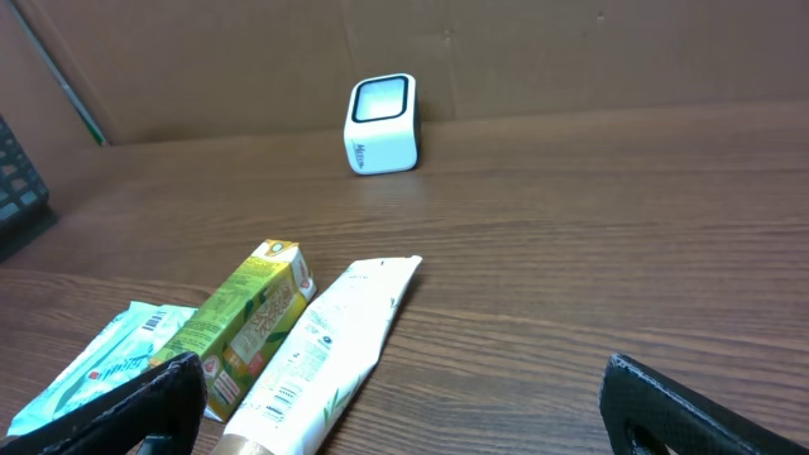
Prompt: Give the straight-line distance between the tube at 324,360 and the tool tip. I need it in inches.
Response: Approximately 7.6 inches.

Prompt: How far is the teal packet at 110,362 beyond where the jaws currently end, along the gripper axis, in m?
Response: Approximately 0.171 metres.

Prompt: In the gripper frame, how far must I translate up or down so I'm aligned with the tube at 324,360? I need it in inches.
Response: Down 4.9 inches.

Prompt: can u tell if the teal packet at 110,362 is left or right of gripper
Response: Left.

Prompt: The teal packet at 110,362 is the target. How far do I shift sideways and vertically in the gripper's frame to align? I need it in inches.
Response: Left 9.0 inches, down 6.2 inches.

